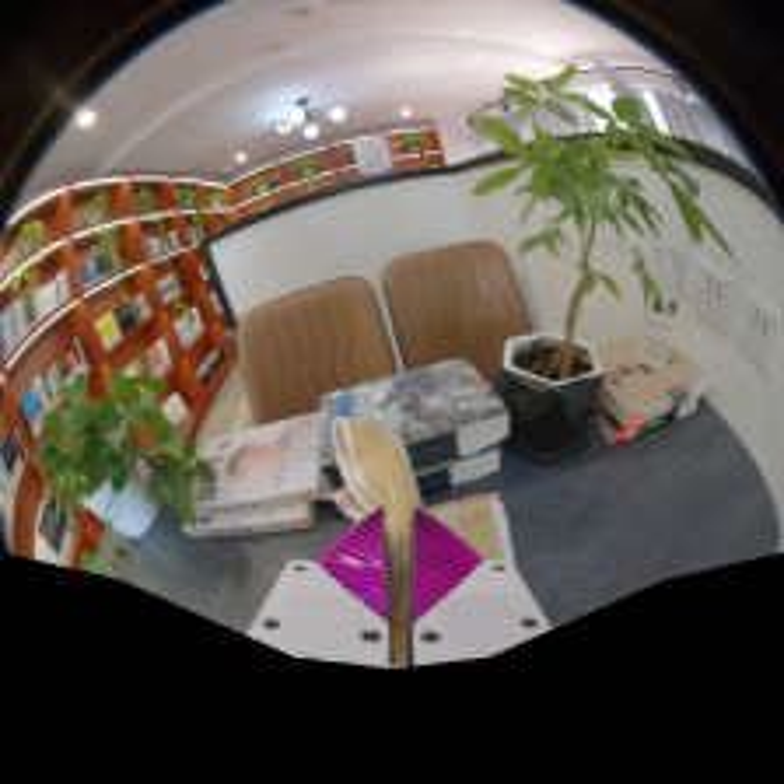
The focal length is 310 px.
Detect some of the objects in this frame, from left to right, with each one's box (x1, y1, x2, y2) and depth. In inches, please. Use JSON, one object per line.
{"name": "green leafy plant", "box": [178, 186, 196, 210], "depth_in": 85.5}
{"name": "white book", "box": [182, 500, 315, 536], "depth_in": 13.1}
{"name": "white book", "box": [196, 413, 322, 518], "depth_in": 14.7}
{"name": "brown leather chair", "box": [238, 276, 396, 424], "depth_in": 31.0}
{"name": "green leafy plant", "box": [294, 158, 322, 192], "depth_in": 134.1}
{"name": "thick gray book", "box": [322, 360, 511, 480], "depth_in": 12.9}
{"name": "brown leather chair", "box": [382, 242, 532, 385], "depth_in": 34.3}
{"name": "green leafy plant", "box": [402, 136, 427, 154], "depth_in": 132.4}

